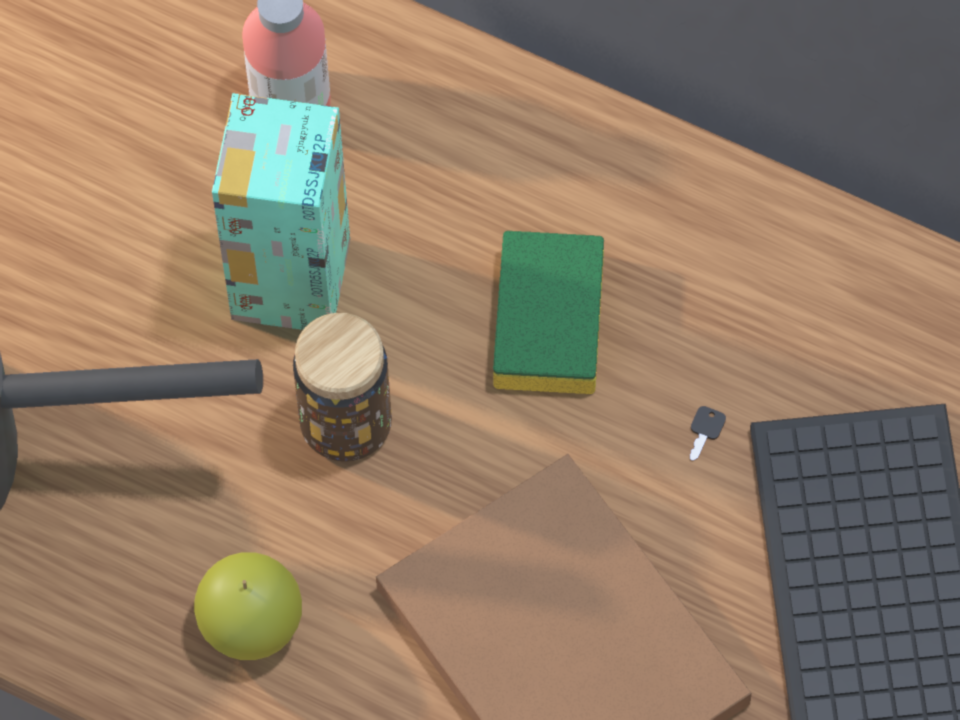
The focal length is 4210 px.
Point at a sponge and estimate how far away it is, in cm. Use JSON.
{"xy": [548, 312], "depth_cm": 279.0}
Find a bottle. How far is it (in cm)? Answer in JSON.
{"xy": [286, 53], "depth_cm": 279.1}
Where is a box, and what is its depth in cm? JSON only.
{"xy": [281, 211], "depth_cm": 266.3}
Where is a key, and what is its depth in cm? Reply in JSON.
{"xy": [706, 428], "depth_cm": 278.3}
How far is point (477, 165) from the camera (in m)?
2.871
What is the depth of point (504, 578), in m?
2.719
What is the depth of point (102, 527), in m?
2.761
